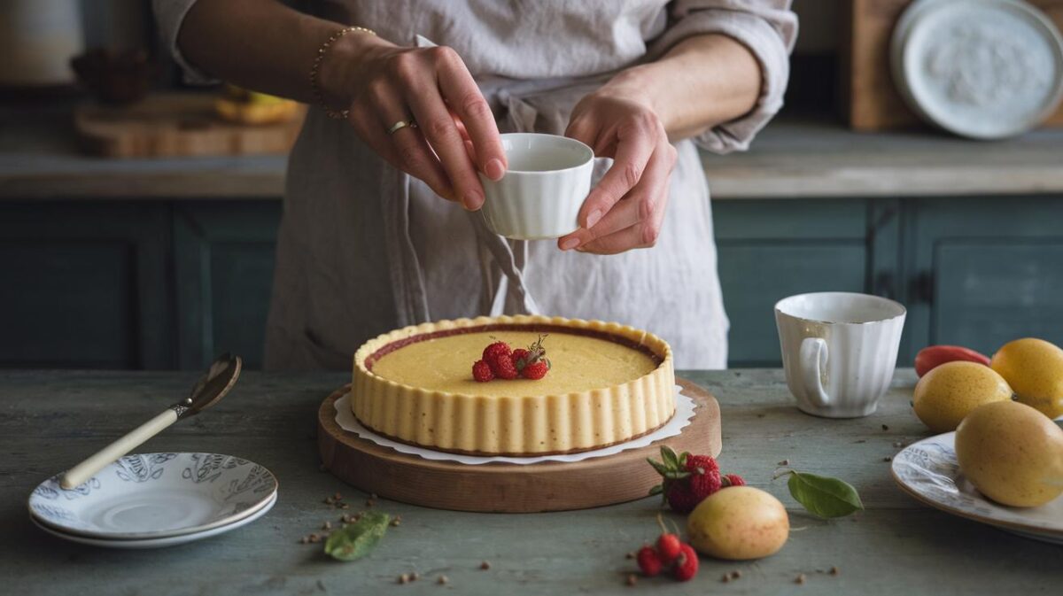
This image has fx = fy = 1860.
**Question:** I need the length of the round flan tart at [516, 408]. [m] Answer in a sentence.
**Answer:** Measured along its longest side, the round flan tart at [516, 408] is about 0.228 m.

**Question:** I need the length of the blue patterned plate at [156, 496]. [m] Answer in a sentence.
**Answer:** Measured along its longest side, the blue patterned plate at [156, 496] is about 0.163 m.

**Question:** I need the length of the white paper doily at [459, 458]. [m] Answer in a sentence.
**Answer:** Measured along its longest side, the white paper doily at [459, 458] is about 0.248 m.

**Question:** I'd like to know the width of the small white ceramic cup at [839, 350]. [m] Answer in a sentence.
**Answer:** In reality, the small white ceramic cup at [839, 350] is 0.094 m wide.

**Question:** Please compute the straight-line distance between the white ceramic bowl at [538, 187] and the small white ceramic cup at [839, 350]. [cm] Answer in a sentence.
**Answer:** The small white ceramic cup at [839, 350] lies at a distance from the white ceramic bowl at [538, 187] of about 27.6 cm.

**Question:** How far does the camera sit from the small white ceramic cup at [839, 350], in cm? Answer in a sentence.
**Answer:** The small white ceramic cup at [839, 350] lies at roughly 139.4 cm from the camera.

